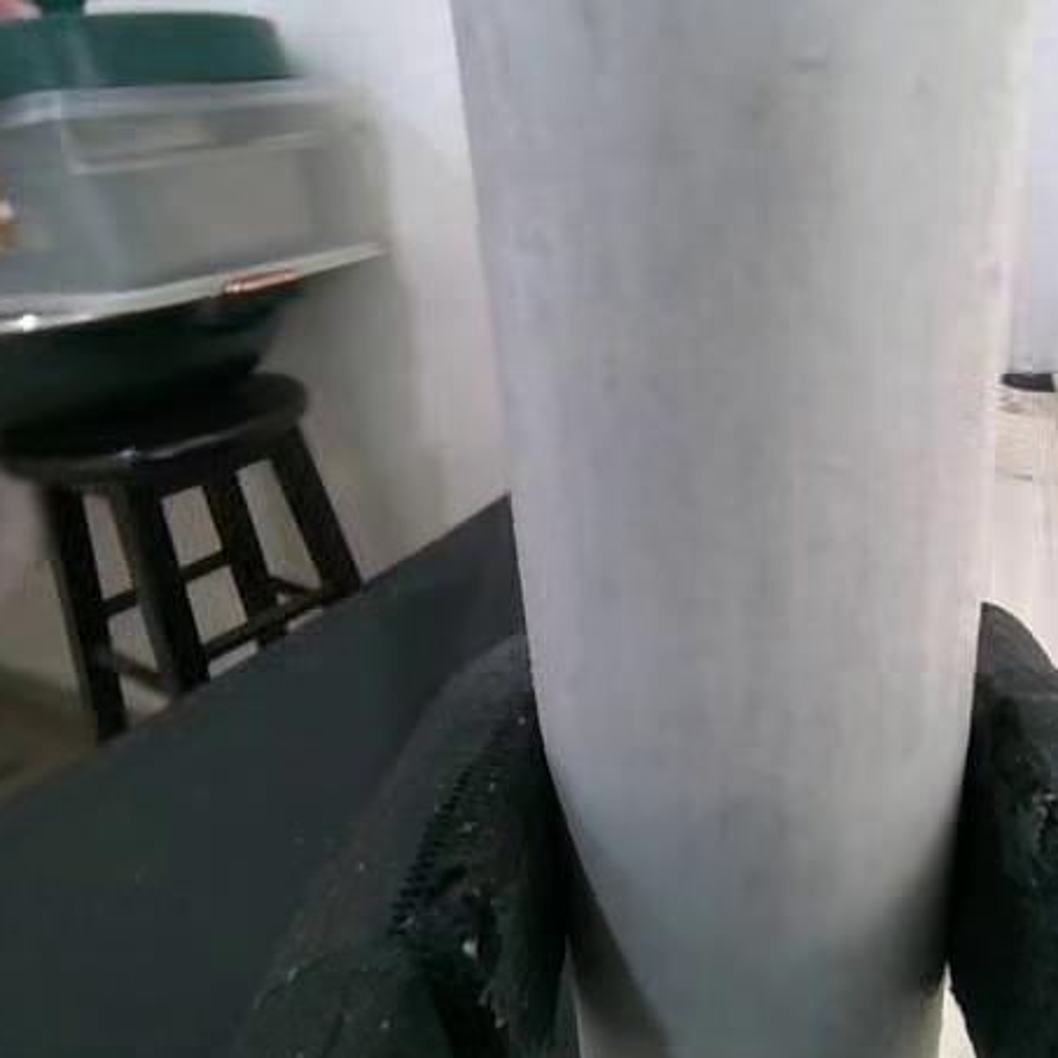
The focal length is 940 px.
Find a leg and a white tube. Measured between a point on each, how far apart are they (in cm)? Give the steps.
Leg: pixel (75, 566), depth ≈ 92.1 cm
White tube: pixel (748, 199), depth ≈ 5.2 cm
Difference across the image ≈ 58.7 cm
Depth difference = 92.1 - 5.2 = 86.9 cm
Straight-line distance = √(difference across the image² + depth difference²) = √(58.7² + 86.9²) = 104.9 cm
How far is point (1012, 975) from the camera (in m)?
0.065
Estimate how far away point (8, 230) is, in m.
0.775
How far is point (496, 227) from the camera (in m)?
0.059
